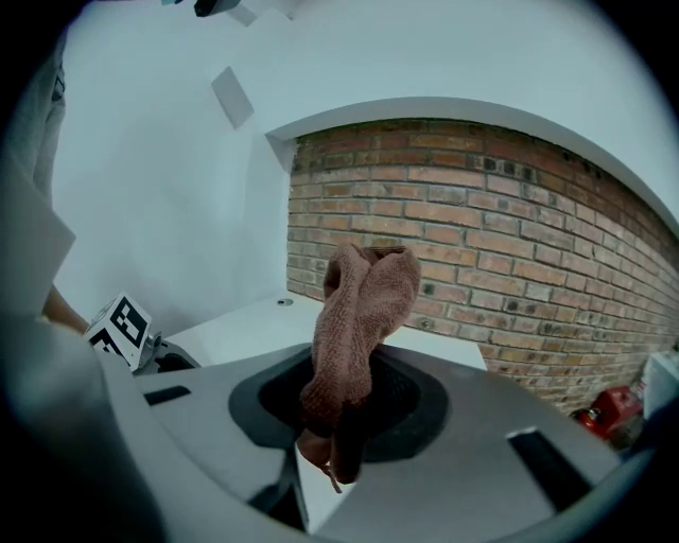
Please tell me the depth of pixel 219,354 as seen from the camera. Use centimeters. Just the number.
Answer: 30.5
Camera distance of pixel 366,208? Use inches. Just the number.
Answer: 20.3
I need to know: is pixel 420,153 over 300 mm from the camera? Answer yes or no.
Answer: yes
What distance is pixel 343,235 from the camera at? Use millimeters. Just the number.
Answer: 568
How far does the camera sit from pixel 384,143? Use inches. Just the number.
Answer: 17.7
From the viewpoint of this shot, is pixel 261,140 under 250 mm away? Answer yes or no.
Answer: no
